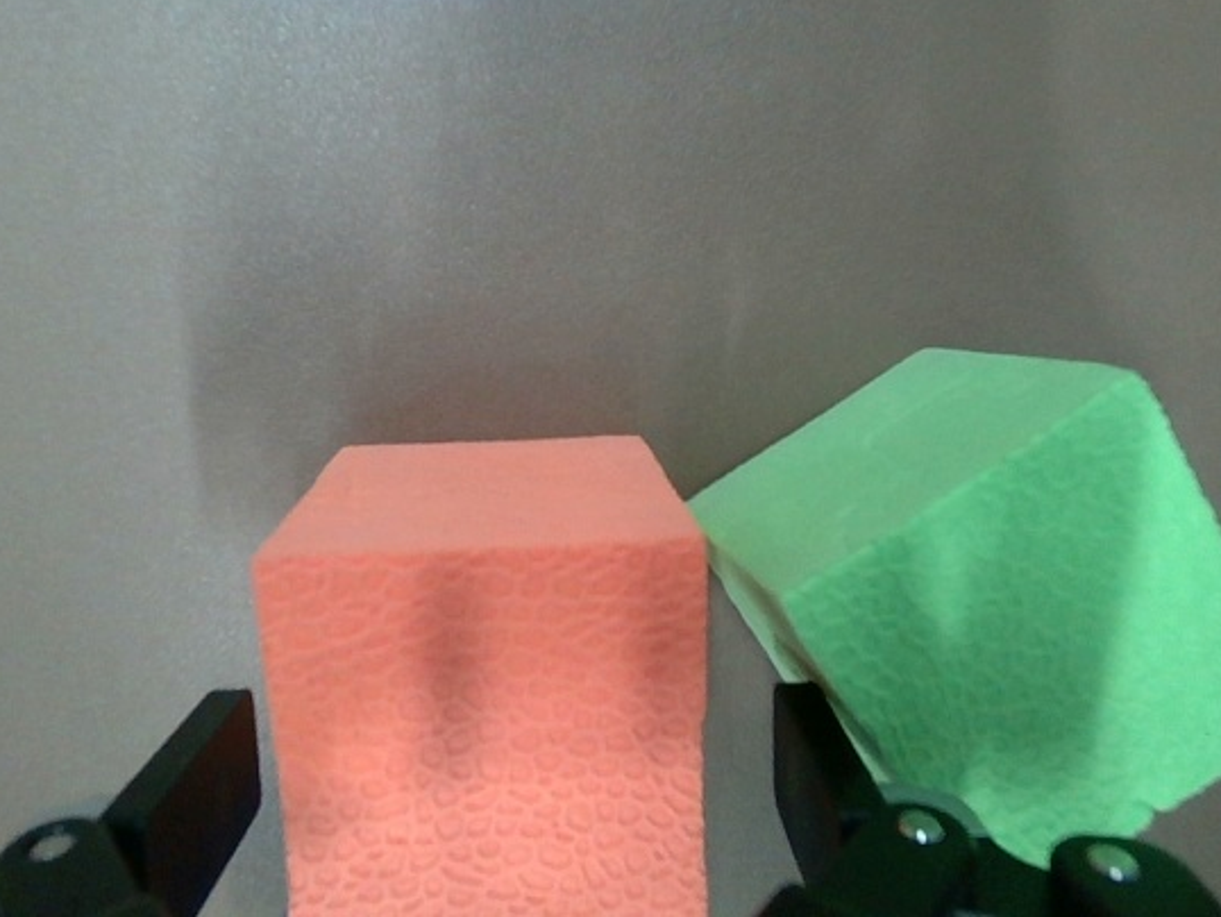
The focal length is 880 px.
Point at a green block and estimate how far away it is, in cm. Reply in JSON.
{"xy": [990, 600], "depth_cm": 12.0}
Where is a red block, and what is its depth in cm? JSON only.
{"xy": [484, 668], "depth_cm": 11.4}
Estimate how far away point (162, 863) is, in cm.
11.4
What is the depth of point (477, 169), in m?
0.165
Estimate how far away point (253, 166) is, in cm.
16.2
